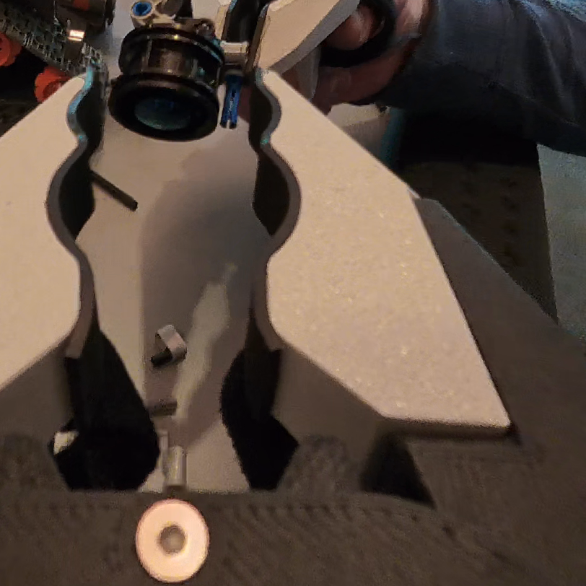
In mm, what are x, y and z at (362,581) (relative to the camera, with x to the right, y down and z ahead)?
(4, 22, 56)

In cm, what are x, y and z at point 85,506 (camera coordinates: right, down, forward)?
(-1.9, 1.8, 5.6)

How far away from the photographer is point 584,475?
71 mm

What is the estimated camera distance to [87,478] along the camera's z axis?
0.757 ft

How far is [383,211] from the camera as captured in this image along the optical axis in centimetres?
9.5

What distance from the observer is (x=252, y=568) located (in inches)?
2.18

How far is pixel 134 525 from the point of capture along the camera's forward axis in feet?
0.183

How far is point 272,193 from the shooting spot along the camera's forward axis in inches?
4.03

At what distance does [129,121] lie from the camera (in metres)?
0.147

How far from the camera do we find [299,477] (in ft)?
0.213

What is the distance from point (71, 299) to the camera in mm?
74
